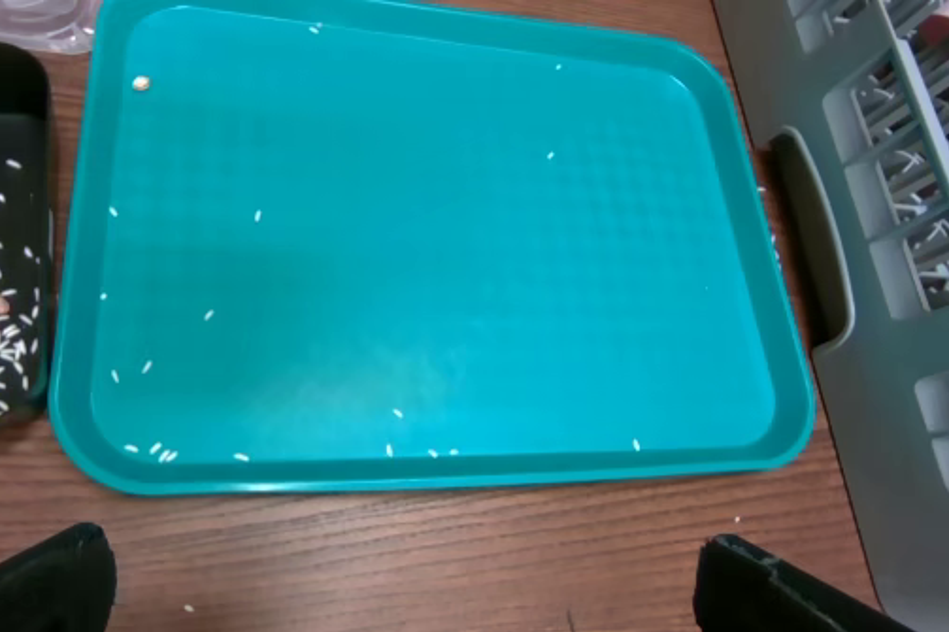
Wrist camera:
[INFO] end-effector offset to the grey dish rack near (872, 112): Right 280 mm, up 36 mm, forward 318 mm.
